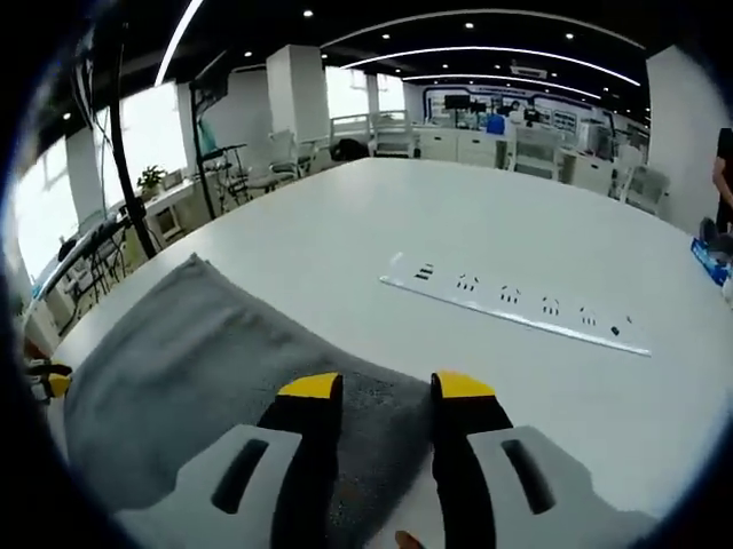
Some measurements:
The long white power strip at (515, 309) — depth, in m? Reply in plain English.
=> About 0.18m from the camera.
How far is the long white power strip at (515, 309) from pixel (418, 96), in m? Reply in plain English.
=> Around 6.90m, point to point.
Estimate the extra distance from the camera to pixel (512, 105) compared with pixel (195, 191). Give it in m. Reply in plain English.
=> Close to 2.73m.
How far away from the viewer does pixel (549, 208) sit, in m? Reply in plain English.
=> Somewhere near 0.36m.
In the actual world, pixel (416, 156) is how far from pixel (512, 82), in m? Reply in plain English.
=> 4.68m
